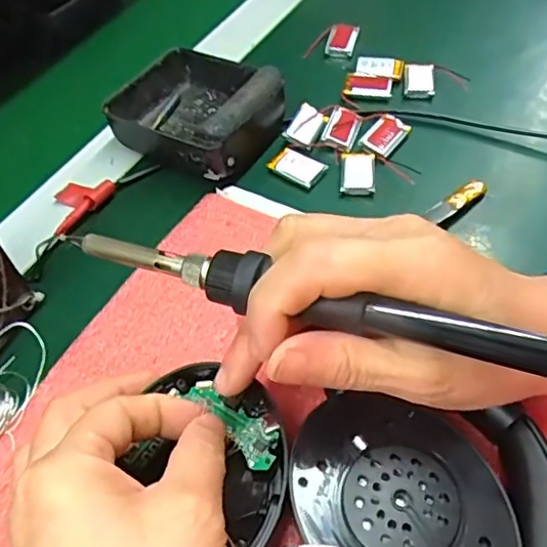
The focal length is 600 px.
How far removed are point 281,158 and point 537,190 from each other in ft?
0.508

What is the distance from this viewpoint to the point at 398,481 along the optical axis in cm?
21.8

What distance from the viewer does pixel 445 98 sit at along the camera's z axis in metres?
0.392

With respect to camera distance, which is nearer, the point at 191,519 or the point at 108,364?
the point at 191,519

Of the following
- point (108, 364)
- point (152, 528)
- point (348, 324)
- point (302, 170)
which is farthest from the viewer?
point (302, 170)

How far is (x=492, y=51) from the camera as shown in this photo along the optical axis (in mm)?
417

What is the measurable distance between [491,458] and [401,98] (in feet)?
0.802

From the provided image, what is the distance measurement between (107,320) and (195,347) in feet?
0.162

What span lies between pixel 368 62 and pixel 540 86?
11.3 cm

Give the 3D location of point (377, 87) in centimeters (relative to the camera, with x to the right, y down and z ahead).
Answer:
(6.9, -12.4, 40.3)

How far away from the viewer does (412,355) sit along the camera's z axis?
7.95 inches

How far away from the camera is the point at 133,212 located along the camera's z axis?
35.8cm

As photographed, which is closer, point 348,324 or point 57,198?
point 348,324

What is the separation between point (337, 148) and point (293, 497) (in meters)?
0.222

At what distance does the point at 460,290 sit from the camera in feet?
0.645

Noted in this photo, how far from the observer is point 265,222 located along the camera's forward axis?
335 mm

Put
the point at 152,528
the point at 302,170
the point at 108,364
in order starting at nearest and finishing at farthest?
1. the point at 152,528
2. the point at 108,364
3. the point at 302,170

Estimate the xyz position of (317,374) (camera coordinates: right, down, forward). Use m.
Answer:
(0.014, 0.033, 0.197)

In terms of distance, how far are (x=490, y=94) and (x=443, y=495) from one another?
0.272 m

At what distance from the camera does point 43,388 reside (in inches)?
11.09

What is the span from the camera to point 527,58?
409 millimetres

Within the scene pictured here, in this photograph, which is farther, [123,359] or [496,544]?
[123,359]

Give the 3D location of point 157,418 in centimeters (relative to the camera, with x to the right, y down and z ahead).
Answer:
(-4.4, 5.5, 22.6)
